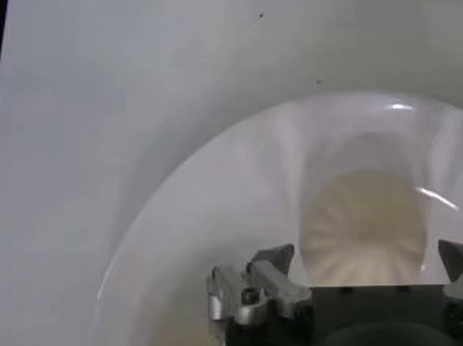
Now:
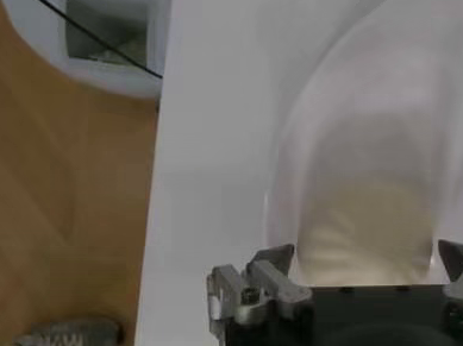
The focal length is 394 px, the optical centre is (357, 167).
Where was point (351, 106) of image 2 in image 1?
[184, 243]
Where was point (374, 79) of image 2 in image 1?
[206, 214]
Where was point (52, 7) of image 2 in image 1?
out of view
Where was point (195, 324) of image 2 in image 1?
out of view
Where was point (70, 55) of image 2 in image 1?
out of view
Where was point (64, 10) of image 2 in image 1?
out of view
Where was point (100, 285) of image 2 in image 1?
out of view
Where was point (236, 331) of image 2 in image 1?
on the gripper
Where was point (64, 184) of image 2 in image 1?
out of view
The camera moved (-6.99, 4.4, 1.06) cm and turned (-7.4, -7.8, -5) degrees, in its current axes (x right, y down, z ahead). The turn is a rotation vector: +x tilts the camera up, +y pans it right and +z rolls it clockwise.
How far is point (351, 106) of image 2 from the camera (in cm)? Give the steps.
Match in image 1: (184, 243)
Lens distortion: small
With the camera's turn undone = (184, 243) rotated by (7.4, 7.8, 5) degrees = (243, 177)
Shift in x = 243 - 351 = -108 px
Pixels from centre = 243 - 357 = -114 px
Depth = (focal length * move right - pixels from centre * move ahead) / shift = (394 * (-6.99) - (-114) * 1.06) / (-108) = (-2754.06 - (-120.84)) / (-108) = -2633.22 / (-108) = 24.4 cm
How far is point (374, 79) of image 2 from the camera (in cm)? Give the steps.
Match in image 1: (206, 214)
Lens distortion: small
With the camera's turn undone = (206, 214) rotated by (7.4, 7.8, 5) degrees = (264, 152)
Shift in x = 264 - 374 = -110 px
Pixels from centre = 264 - 357 = -93 px
Depth = (focal length * move right - pixels from centre * move ahead) / shift = (394 * (-6.99) - (-93) * 1.06) / (-110) = (-2754.06 - (-98.58)) / (-110) = -2655.48 / (-110) = 24.1 cm
